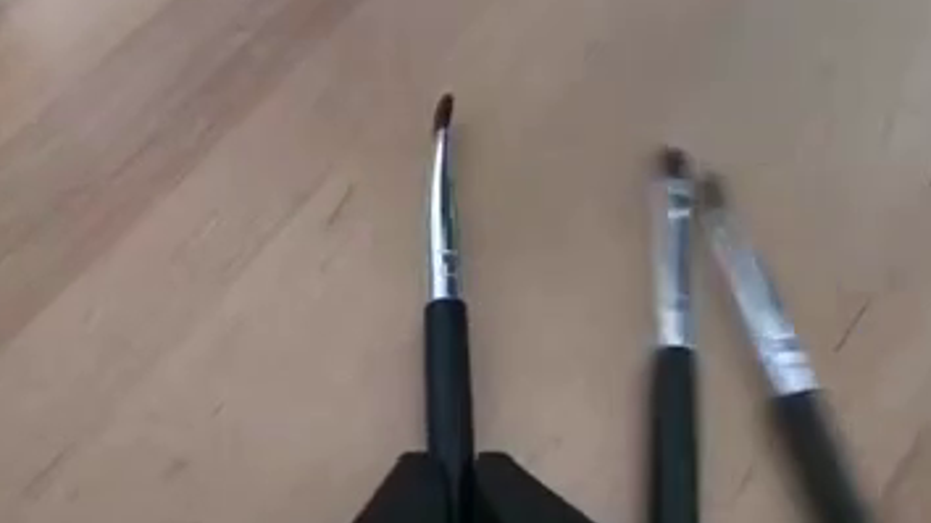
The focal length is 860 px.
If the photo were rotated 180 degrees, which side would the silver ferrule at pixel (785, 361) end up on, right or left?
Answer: left
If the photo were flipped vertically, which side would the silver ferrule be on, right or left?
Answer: right
